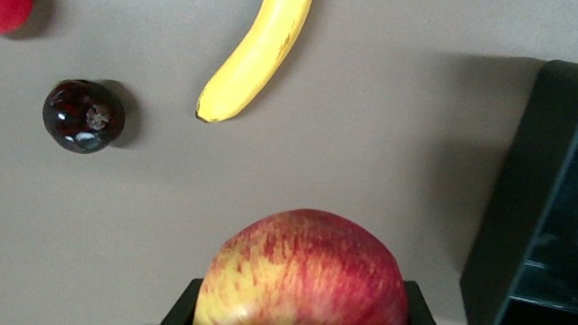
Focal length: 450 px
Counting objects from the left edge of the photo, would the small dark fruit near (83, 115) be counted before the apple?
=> Yes
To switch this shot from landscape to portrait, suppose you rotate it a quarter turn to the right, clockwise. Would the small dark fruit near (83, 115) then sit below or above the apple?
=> Above
